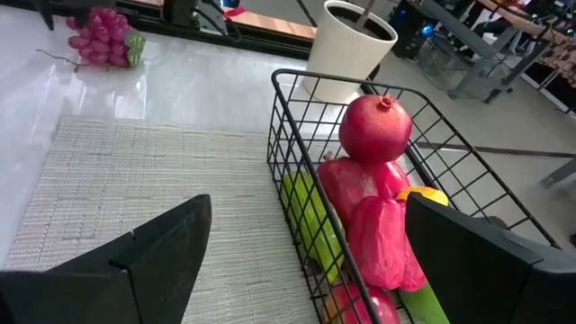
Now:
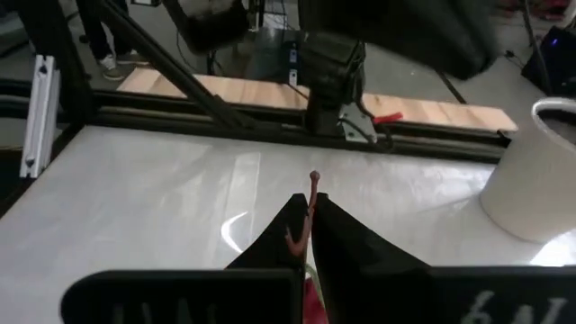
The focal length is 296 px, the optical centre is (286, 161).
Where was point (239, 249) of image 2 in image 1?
[98, 95]
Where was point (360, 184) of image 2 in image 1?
[211, 64]
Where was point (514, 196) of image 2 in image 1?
[318, 70]
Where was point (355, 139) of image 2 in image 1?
[208, 31]
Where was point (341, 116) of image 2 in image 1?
[196, 7]
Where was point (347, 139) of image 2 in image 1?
[201, 30]
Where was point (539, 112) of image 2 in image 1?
[329, 8]
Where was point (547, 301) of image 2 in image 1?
on the gripper
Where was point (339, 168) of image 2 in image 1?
[195, 53]
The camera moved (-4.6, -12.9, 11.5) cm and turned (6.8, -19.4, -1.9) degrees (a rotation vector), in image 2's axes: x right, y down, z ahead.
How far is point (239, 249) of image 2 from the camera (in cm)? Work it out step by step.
Match in image 1: (98, 95)
Lens distortion: small
Corrected for the turn = (98, 95) rotated by (-6.8, 19.4, 1.9) degrees = (221, 134)
Disparity in y = 134 - 249 = -115 px
Pixels from centre = 134 - 161 = -27 px
Depth = (focal length * move down - pixels from centre * move ahead) / disparity = (296 * (-12.9) - (-27) * 11.5) / (-115) = (-3818.4 - (-310.5)) / (-115) = -3507.9 / (-115) = 30.5 cm
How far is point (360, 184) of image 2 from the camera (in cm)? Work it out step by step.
Match in image 1: (211, 64)
Lens distortion: small
Corrected for the turn = (211, 64) rotated by (-6.8, 19.4, 1.9) degrees = (316, 103)
Disparity in y = 103 - 184 = -81 px
Pixels from centre = 103 - 161 = -58 px
Depth = (focal length * move down - pixels from centre * move ahead) / disparity = (296 * (-12.9) - (-58) * 11.5) / (-81) = (-3818.4 - (-667)) / (-81) = -3151.4 / (-81) = 38.9 cm
